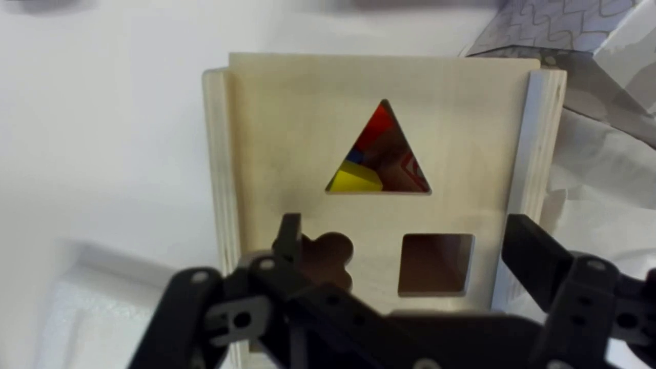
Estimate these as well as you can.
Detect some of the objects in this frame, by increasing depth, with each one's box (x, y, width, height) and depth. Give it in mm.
1. wooden shape sorter box: [203, 53, 363, 261]; 159 mm
2. patterned cardboard box: [468, 0, 188, 146]; 159 mm

